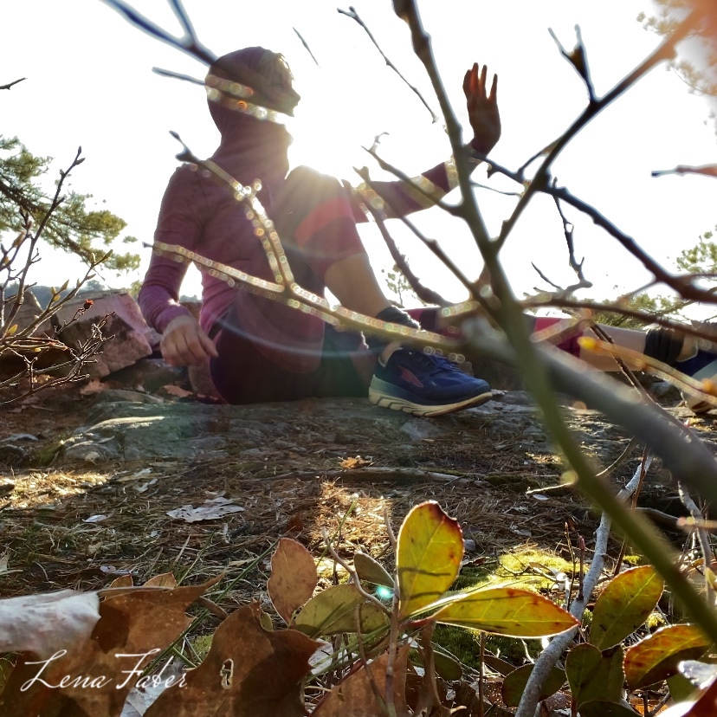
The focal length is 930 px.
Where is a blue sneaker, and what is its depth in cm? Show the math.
Location: (424, 384)
Endpoints: (371, 379), (490, 392)
Size in the image = sqrt((490 - 371)**2 + (392 - 379)**2) = 120 px
Actual size ~ 24.3 cm
Distance from the camera = focal length * actual size / size in the image = 930 * 24.3 / 120 = 188.3 cm
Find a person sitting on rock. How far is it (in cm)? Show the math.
Location: (315, 260)
Endpoints: (216, 62), (349, 395)
Size in the image = sqrt((349 - 216)**2 + (395 - 62)**2) = 359 px
Actual size ~ 77.1 cm
Distance from the camera = focal length * actual size / size in the image = 930 * 77.1 / 359 = 199.7 cm
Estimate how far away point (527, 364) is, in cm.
74.8
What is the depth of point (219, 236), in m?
2.057
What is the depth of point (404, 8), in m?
0.760
